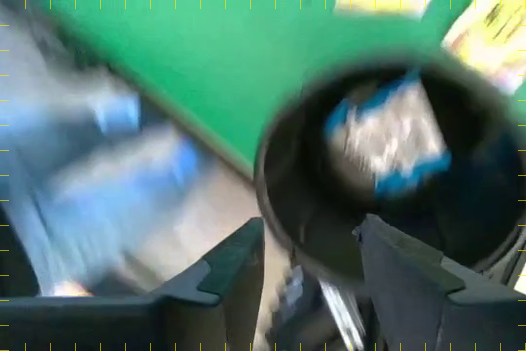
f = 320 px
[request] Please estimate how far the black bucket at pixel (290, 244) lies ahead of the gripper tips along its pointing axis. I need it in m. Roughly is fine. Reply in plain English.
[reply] Close to 0.12 meters.
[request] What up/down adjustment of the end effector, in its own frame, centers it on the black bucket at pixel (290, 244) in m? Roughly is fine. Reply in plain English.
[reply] Jog 0.08 meters down.
